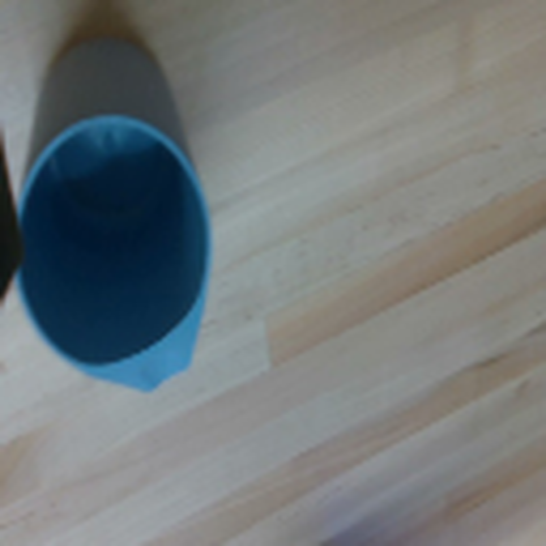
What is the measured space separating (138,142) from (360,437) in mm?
259

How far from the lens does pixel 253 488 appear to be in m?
0.423

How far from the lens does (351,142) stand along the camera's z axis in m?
0.340

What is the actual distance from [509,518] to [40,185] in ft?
1.695

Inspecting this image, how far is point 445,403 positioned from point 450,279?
0.094m

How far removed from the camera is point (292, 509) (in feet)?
1.459

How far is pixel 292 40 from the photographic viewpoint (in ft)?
1.001

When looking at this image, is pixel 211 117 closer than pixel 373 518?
Yes

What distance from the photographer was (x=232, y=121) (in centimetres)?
31.1

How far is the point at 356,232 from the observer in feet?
1.202

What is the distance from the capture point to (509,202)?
0.404 metres

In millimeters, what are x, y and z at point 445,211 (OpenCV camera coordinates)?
(126, -33, 387)

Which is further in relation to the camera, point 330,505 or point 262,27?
point 330,505

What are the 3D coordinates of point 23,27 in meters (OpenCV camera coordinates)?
(-0.124, -0.090, 0.262)

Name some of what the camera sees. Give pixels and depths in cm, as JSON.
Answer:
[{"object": "blue mug", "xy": [113, 245], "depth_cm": 29.8}]

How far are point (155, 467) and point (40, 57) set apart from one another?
223 millimetres

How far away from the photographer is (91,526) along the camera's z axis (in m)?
0.386
